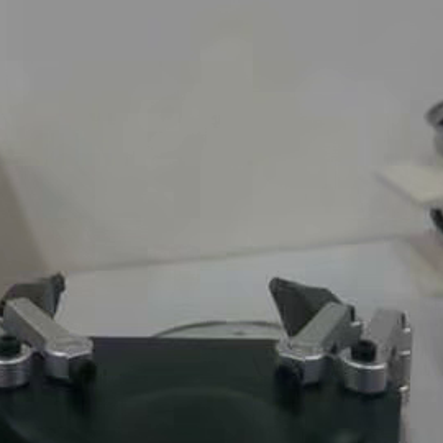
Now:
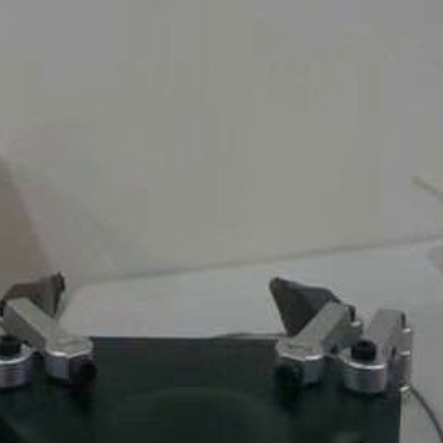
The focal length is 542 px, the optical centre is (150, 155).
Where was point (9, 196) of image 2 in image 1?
[2, 185]
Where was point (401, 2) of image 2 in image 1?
[382, 9]
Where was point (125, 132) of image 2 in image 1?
[116, 126]
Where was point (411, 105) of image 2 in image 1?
[389, 108]
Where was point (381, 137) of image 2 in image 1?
[361, 138]
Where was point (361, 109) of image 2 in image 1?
[343, 110]
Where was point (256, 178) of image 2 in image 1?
[241, 174]
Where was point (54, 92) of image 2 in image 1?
[49, 87]
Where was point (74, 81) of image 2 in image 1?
[68, 76]
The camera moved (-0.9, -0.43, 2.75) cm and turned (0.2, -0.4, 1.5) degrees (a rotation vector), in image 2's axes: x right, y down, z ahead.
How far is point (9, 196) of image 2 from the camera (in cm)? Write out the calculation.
Match in image 1: (2, 185)
Lens distortion: small
Without the rotation = (2, 185) rotated by (-0.2, 0.4, -1.5) degrees = (7, 191)
Parallax in y = 191 - 196 = -5 px, too small to triangulate
Estimated depth ≈ 75.1 cm
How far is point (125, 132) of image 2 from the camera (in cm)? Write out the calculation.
Match in image 1: (116, 126)
Lens distortion: small
Without the rotation = (116, 126) rotated by (-0.2, 0.4, -1.5) degrees = (119, 129)
Parallax in x = 119 - 125 = -6 px, too small to triangulate
Estimated depth ≈ 71.0 cm
